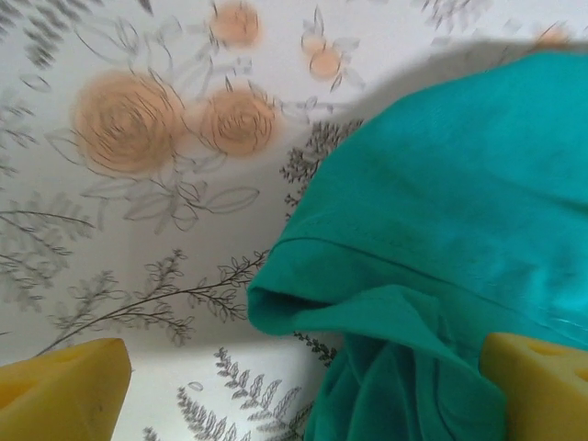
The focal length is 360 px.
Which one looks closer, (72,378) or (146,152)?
(72,378)

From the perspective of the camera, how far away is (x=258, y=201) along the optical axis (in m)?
0.138

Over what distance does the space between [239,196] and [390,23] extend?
3.80 inches

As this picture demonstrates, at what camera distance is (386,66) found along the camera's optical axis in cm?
14.8

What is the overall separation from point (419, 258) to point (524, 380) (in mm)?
46

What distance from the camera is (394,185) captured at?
4.97 inches

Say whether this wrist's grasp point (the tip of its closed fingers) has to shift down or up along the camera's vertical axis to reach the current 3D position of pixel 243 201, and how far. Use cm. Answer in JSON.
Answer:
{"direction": "up", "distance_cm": 4.2}

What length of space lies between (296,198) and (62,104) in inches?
3.71

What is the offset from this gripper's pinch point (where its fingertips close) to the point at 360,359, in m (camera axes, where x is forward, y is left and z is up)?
(0.026, -0.020, -0.012)

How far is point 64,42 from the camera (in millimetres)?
133

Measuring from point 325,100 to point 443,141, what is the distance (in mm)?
48

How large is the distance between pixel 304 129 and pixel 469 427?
0.111 metres

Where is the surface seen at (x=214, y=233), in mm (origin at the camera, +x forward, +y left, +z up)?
(135, 31, -5)

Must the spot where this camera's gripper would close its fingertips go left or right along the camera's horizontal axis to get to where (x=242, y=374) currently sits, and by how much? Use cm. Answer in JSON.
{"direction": "left", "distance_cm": 2.2}

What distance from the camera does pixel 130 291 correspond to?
0.429 ft

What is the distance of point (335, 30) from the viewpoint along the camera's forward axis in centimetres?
14.6

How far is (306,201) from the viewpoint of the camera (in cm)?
12.5

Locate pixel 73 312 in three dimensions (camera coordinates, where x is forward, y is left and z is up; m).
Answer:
(0.128, 0.081, -0.033)

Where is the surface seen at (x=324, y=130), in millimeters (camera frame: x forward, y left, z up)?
(143, -11, 36)

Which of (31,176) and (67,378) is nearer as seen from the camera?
(67,378)

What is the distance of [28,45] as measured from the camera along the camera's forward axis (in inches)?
5.19

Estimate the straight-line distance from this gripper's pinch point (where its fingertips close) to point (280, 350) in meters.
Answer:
0.045

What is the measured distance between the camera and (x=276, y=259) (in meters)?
0.111

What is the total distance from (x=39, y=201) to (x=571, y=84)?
20.2cm
